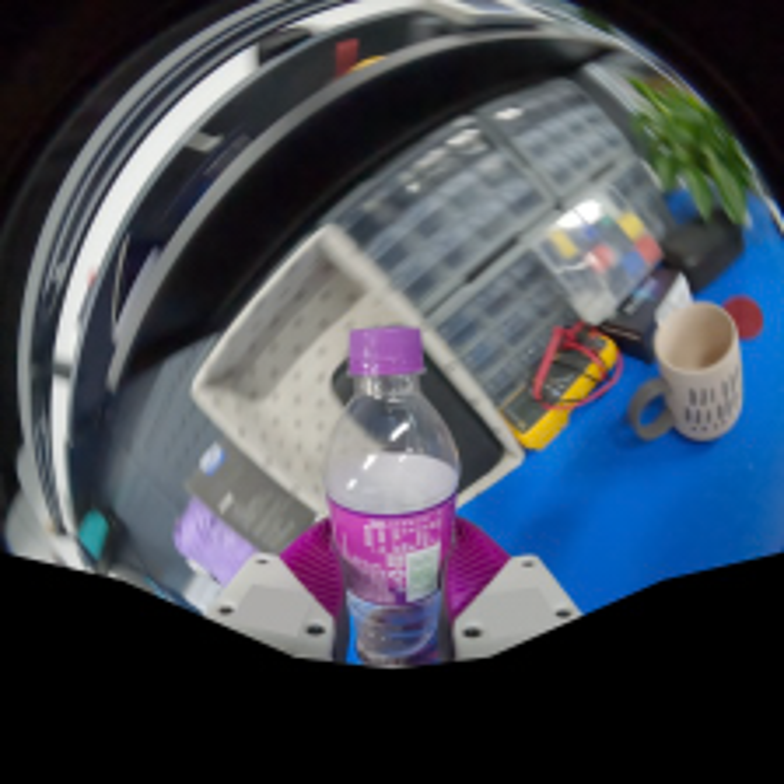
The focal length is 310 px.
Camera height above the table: 263 mm
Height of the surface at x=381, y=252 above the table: 295 mm
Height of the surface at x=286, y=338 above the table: 302 mm
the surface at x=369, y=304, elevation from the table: 257 mm
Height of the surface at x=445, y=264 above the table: 230 mm
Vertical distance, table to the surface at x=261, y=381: 289 mm
